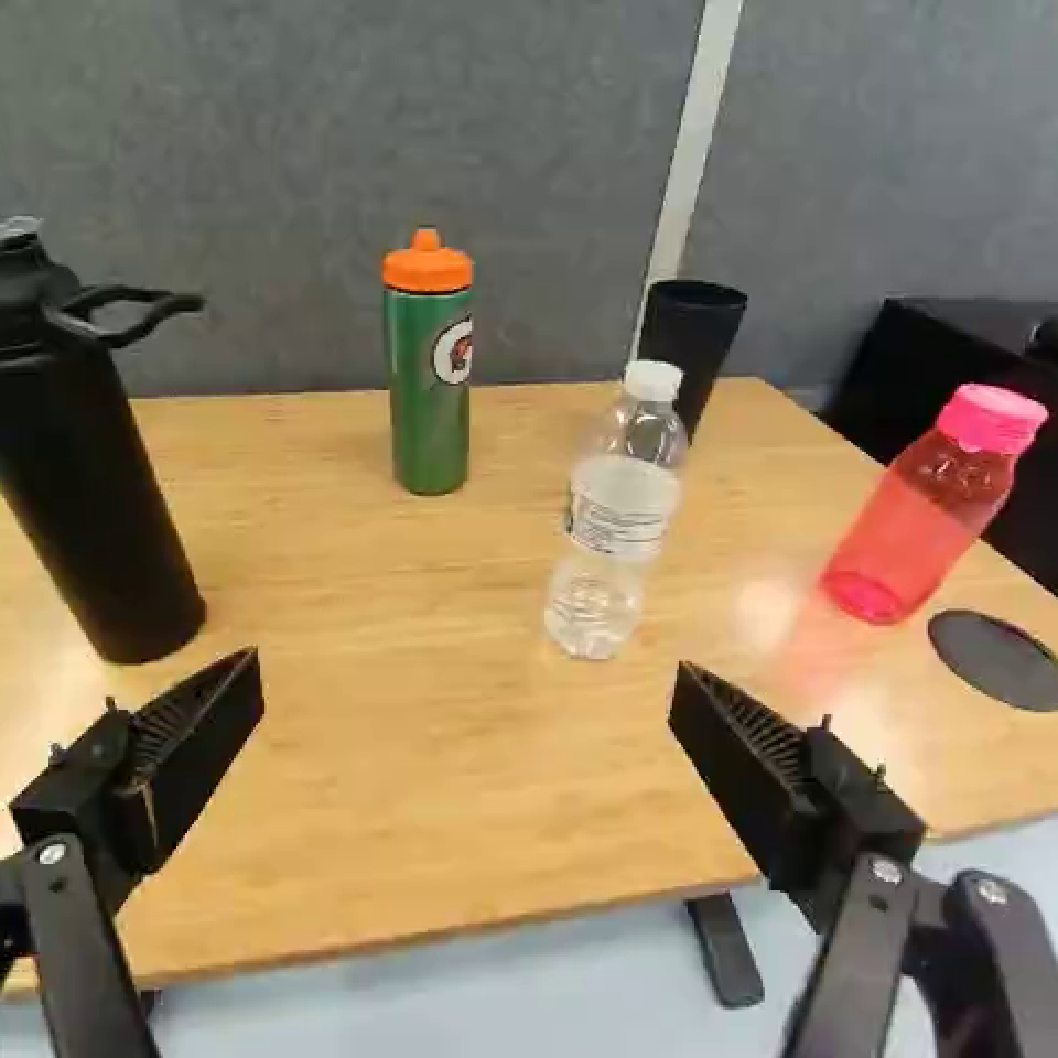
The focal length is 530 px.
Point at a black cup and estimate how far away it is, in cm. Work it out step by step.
Position in the image: (693, 318)
Edge pixels: (641, 337), (719, 366)
Apparent size = √((719 − 641)² + (366 − 337)²) = 83 px
Physical size ≈ 7.8 cm
Depth = focal length × physical size / apparent size = 530 × 7.8 / 83 = 49.8 cm
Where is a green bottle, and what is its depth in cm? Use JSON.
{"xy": [428, 276], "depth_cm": 39.6}
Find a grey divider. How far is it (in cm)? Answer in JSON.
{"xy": [236, 153], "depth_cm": 54.7}
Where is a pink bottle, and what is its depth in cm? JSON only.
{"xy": [946, 486], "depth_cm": 33.8}
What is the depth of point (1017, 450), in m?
0.316
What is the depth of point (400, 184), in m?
0.587
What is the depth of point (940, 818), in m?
0.298
